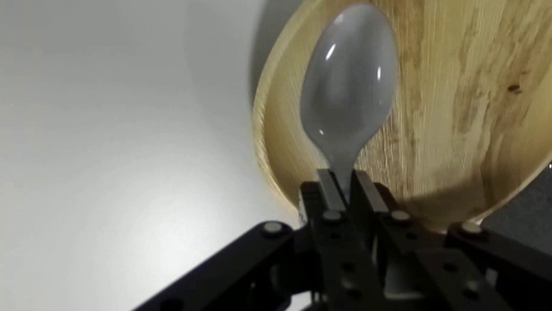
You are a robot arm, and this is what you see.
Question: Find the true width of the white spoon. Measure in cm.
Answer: 3.8 centimeters

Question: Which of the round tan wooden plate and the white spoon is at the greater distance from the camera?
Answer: the round tan wooden plate

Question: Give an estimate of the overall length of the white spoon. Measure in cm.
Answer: 5.9 centimeters

